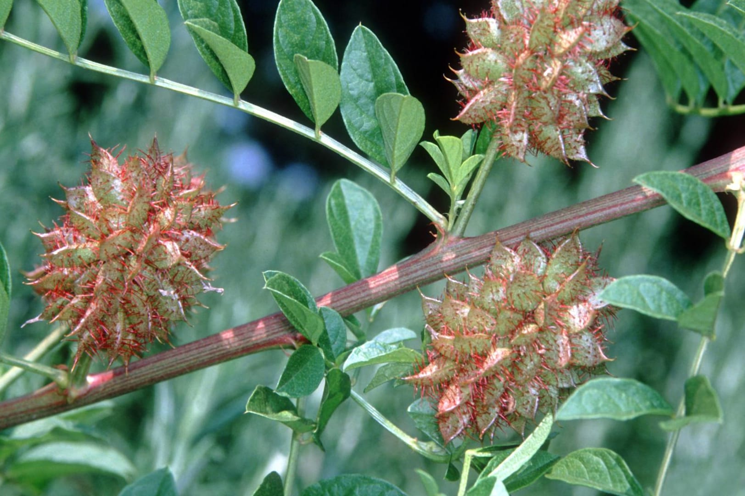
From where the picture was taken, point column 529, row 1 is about 18.5 cm away.
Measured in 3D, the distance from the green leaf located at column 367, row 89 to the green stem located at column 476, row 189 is 2.7 cm.
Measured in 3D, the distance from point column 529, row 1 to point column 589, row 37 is 1.1 cm.
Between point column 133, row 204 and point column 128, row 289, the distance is 1.4 cm.
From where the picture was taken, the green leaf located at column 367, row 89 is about 20.2 cm away.
